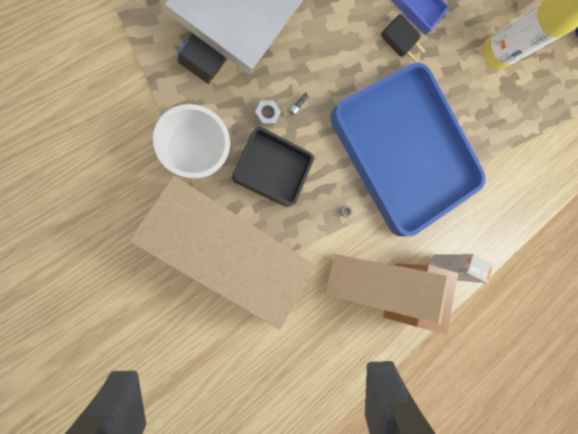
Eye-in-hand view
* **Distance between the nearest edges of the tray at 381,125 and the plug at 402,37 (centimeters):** 0.6
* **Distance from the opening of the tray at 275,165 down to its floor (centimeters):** 1.5
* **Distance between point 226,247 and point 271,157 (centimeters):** 12.6
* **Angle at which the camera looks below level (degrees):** 73
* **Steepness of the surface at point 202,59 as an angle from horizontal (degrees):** 0
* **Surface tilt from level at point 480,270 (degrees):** 0
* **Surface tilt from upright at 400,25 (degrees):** 90
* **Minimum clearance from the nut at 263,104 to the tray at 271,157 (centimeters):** 0.7
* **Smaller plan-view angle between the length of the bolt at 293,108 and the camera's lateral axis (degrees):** 51
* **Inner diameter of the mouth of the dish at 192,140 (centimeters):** 6.6
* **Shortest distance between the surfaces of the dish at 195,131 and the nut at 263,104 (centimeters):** 4.6
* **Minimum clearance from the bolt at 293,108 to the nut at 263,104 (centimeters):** 1.2
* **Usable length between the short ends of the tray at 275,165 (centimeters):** 6.9
